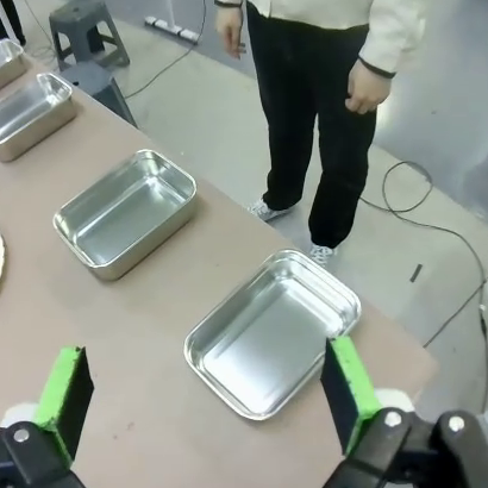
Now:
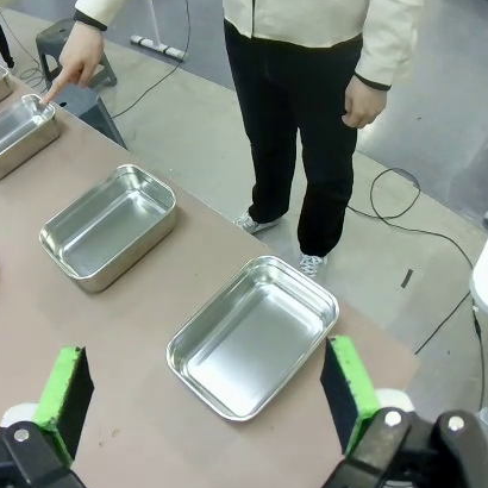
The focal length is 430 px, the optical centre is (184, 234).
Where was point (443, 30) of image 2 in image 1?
[460, 25]
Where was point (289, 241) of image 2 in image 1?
[301, 229]
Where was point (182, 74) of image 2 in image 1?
[196, 56]
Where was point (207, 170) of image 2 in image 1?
[219, 155]
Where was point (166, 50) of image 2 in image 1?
[180, 32]
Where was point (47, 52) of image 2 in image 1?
[60, 31]
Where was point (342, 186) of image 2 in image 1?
[356, 177]
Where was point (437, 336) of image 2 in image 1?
[444, 333]
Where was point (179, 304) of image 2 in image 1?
[196, 295]
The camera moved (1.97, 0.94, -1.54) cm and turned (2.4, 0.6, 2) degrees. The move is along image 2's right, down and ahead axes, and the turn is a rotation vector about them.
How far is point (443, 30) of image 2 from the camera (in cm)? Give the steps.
In image 1: (460, 25)
Lens distortion: too large to triangulate
Estimated depth ≈ 239.4 cm
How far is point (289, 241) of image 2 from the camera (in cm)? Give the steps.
In image 1: (301, 229)
Lens distortion: small
Corrected for the turn = (301, 229) rotated by (-2.4, -0.6, -2) degrees = (296, 243)
Parallax in x = 296 - 289 = 7 px, too small to triangulate
Estimated depth ≈ 160.8 cm
